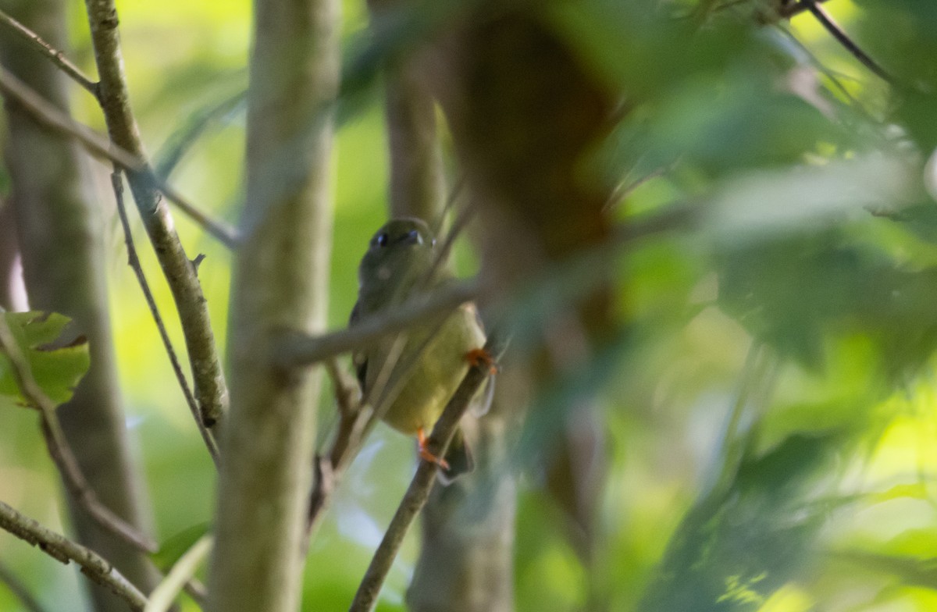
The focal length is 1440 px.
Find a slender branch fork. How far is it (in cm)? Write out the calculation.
Pixel: (158, 317)
Endpoints: (111, 176), (215, 466)
Size in the image = √((215 − 111)² + (466 − 176)²) = 308 px
Physical size ≈ 11.6 cm
Depth = focal length × physical size / size in the image = 1440 × 11.6 / 308 = 54.2 cm
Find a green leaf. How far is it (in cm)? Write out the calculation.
Pixel: (179, 546)
Endpoints: (155, 564), (207, 522)
Size in the image = √((207 − 155)² + (564 − 522)²) = 67 px
Physical size ≈ 2.8 cm
Depth = focal length × physical size / size in the image = 1440 × 2.8 / 67 = 60.2 cm
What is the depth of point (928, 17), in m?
0.332
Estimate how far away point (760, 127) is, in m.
0.333
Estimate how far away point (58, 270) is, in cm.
75.0
